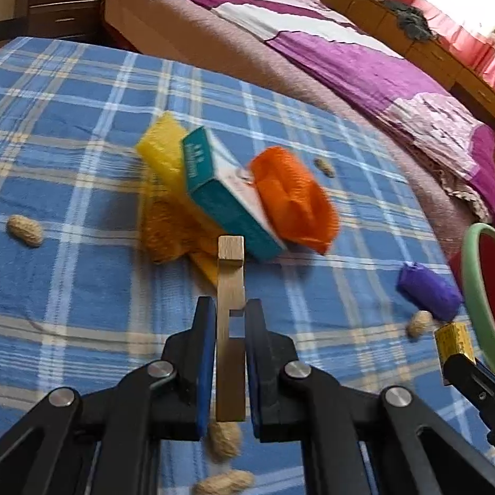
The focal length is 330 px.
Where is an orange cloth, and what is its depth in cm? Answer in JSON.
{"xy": [300, 211], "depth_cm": 20.2}
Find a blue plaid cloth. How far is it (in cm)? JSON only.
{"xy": [39, 133], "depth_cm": 22.5}
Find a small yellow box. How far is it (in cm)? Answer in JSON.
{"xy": [453, 338], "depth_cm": 16.8}
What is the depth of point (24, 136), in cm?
21.7
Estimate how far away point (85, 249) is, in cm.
18.4
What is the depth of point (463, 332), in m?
0.174
